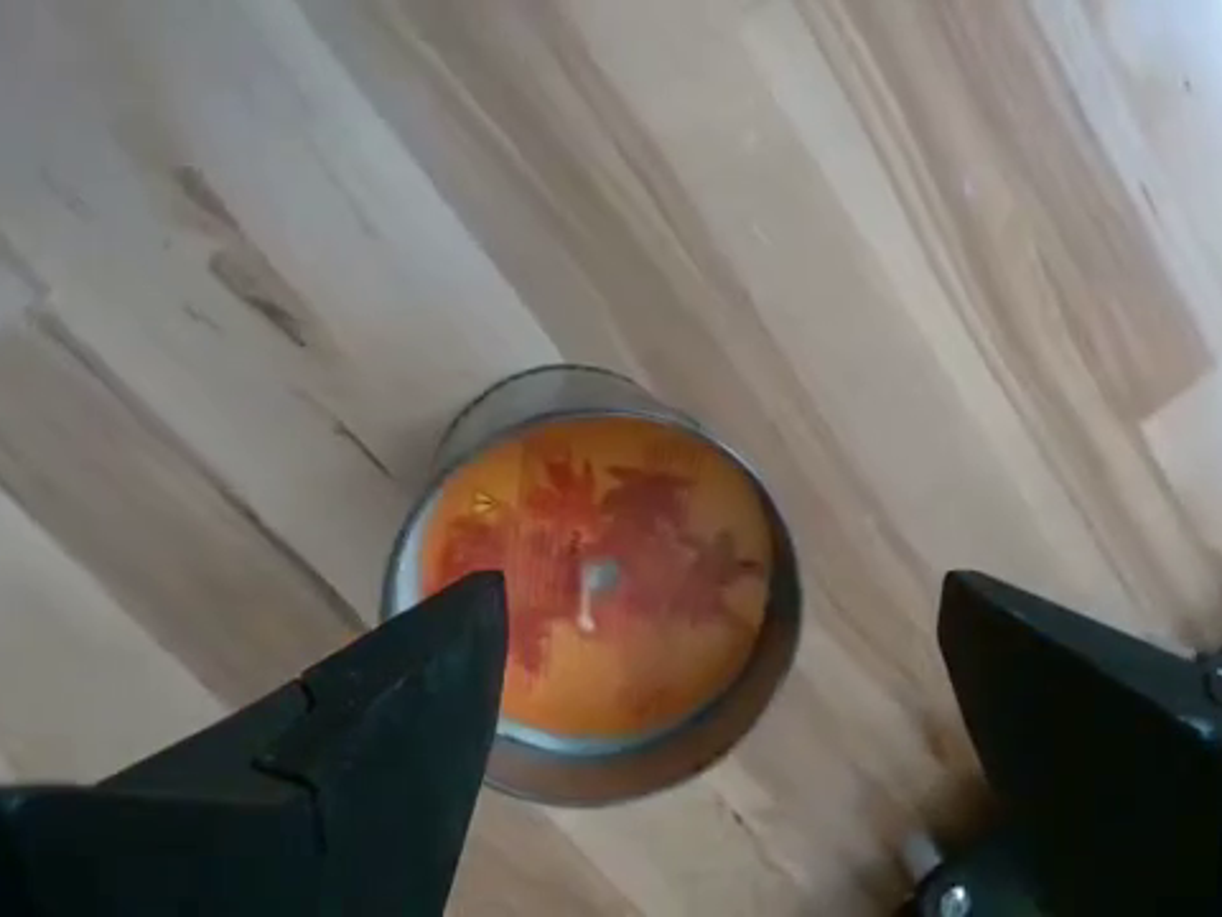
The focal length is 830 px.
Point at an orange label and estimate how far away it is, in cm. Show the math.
Pixel: (604, 508)
Endpoints: (526, 437), (696, 709)
Span in the image = sqrt((696 - 526)^2 + (709 - 437)^2) = 321 px
Physical span ≈ 6.7 cm
Depth = focal length * physical span / span in the image = 830 * 6.7 / 321 = 17.3 cm
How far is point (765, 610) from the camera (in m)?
0.17
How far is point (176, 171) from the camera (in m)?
0.20
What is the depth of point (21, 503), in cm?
20.8
